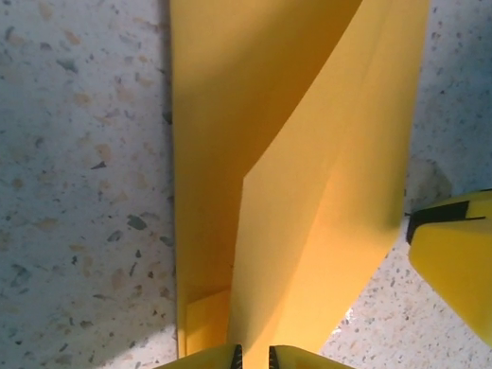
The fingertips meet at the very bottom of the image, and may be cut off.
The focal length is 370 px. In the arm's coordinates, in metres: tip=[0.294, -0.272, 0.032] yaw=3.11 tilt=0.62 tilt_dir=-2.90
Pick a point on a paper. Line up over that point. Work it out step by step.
Paper: pixel (293, 92)
Going straight down, the gripper lands at: (215, 322)
Error right in the image ≈ 0.027 m
Error up in the image ≈ 0.065 m
Image right, in the arm's axes = (cos(yaw), sin(yaw)) = (cos(3.11), sin(3.11)) = (-1.000, 0.032)
Image up, in the arm's axes = (-sin(yaw), cos(yaw)) = (-0.032, -1.000)
Move = error right * image right + error up * image up = 0.027 * (-1.000, 0.032) + 0.065 * (-0.032, -1.000) = (-0.029, -0.064) m
New position = tip + move = (0.294, -0.272) + (-0.029, -0.064) = (0.265, -0.336) m
Distance to move = sqrt((-0.029)^2 + (-0.064)^2) = 0.070 m
Lined up before moving (within 0.02 m)? 0.070 >= 0.02, so no
